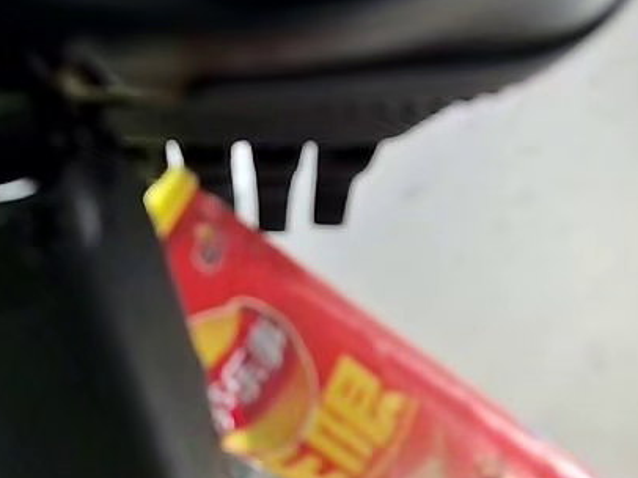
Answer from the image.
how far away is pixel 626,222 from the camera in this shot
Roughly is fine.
12 inches.
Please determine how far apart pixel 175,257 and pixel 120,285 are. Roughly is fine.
2 inches.
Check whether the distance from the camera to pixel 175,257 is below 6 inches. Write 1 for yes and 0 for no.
1
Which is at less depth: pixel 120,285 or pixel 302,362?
Pixel 120,285.
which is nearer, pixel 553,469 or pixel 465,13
Pixel 465,13.
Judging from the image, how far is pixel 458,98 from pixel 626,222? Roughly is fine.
11 inches.
